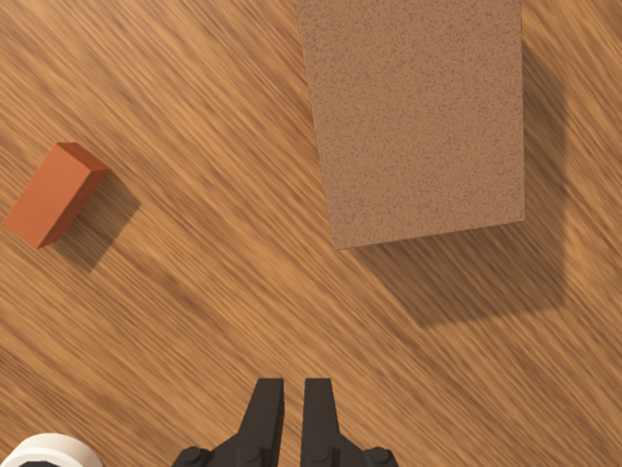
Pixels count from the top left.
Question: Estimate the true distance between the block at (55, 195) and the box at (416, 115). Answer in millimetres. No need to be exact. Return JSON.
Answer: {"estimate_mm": 255}

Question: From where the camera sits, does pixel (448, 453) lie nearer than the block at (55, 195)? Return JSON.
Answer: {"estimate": false}

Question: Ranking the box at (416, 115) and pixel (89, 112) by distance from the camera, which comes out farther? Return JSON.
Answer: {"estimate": "pixel (89, 112)"}

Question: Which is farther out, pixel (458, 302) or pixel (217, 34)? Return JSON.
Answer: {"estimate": "pixel (458, 302)"}

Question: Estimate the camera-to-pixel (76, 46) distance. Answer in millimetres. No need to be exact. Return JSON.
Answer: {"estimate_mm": 271}

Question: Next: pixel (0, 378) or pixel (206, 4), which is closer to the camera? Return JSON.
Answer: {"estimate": "pixel (206, 4)"}

